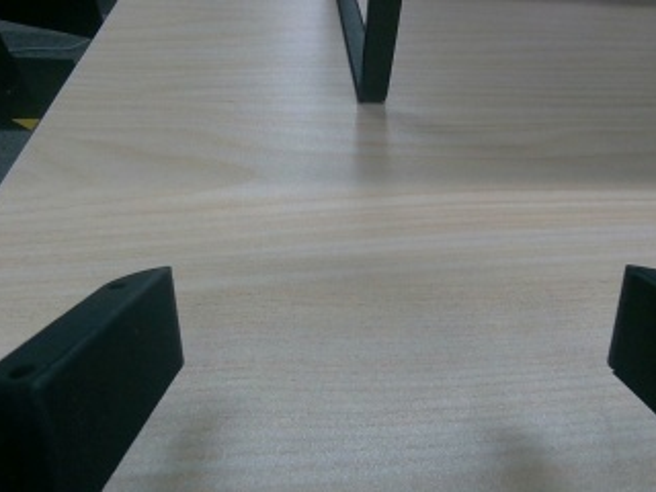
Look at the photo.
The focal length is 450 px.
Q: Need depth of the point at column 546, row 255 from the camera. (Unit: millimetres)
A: Depth: 205 millimetres.
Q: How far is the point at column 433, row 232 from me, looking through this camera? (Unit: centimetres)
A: Approximately 20.7 centimetres.
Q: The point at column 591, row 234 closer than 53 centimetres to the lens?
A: yes
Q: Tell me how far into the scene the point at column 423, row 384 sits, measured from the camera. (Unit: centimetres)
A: Looks like 15.4 centimetres.
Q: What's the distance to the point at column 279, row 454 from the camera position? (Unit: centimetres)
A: The camera is 13.8 centimetres from the point at column 279, row 454.
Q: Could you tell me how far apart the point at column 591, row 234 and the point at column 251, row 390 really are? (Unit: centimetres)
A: That's roughly 17.9 centimetres.
